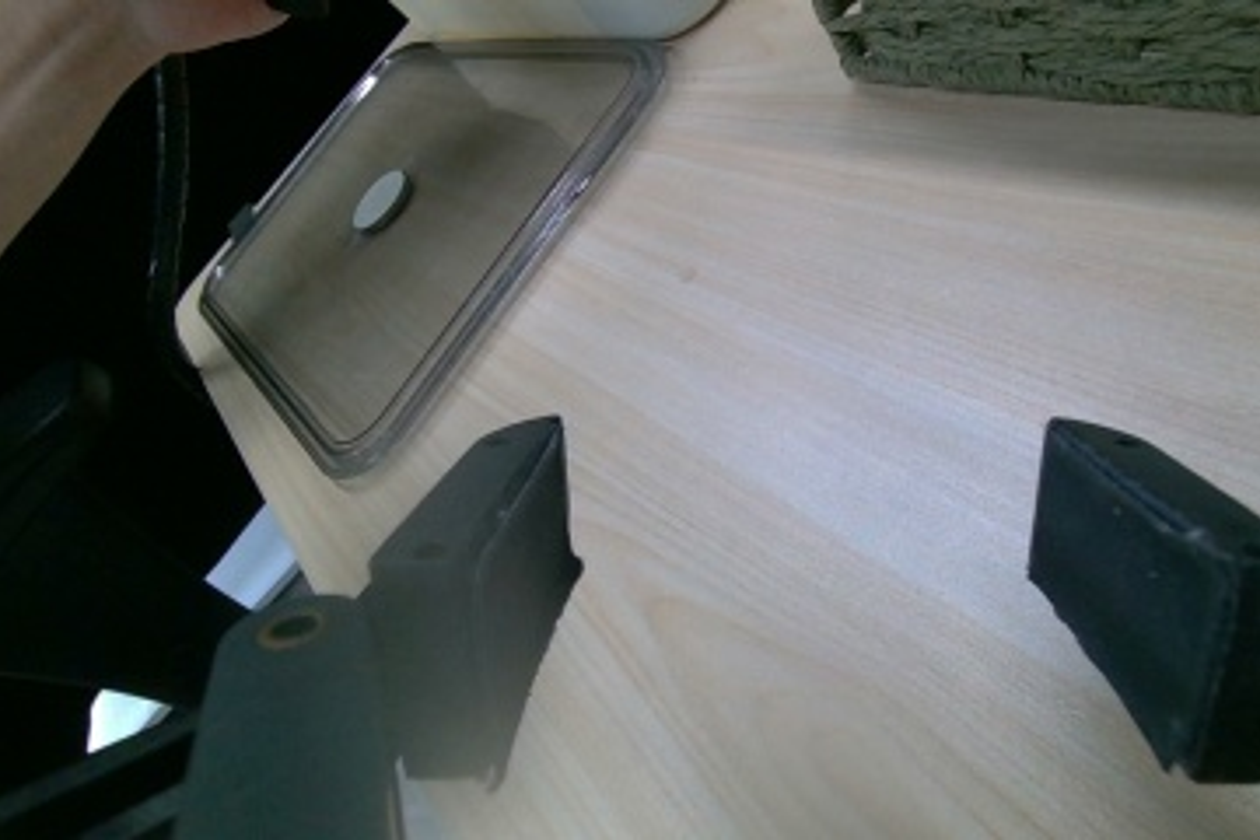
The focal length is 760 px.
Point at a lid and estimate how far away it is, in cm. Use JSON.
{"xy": [411, 215], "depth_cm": 35.0}
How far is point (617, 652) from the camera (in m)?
0.176
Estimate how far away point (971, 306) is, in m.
0.170
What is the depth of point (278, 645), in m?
0.063
